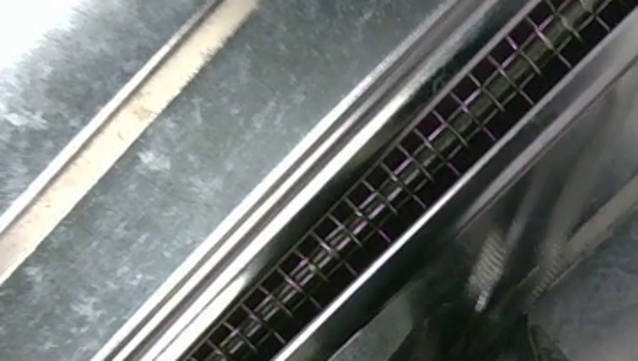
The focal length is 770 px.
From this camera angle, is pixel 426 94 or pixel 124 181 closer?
pixel 426 94

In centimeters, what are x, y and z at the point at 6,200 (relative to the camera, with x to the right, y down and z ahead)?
(-5.5, 0.4, 15.2)

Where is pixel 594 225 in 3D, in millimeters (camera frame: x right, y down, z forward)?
(54, 9, 144)

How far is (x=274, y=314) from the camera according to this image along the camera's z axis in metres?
0.119

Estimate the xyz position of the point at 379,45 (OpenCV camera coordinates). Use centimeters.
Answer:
(1.1, -2.4, 14.2)

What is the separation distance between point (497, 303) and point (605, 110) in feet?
0.142

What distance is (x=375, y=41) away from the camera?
0.142 metres

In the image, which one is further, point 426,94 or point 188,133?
point 188,133

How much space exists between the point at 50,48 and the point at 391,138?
0.072 metres

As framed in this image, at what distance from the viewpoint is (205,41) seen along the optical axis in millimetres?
145

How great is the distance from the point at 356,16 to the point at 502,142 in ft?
0.156

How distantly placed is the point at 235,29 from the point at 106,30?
0.022 meters

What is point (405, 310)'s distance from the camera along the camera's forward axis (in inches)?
5.80

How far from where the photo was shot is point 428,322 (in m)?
0.143

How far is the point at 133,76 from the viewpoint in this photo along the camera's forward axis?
0.147 meters

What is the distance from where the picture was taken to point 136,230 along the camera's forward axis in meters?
0.151

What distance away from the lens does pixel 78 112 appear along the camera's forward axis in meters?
0.149

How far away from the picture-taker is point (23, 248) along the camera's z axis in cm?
15.3

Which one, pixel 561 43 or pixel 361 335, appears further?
pixel 361 335

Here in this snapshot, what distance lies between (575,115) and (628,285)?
5.8cm
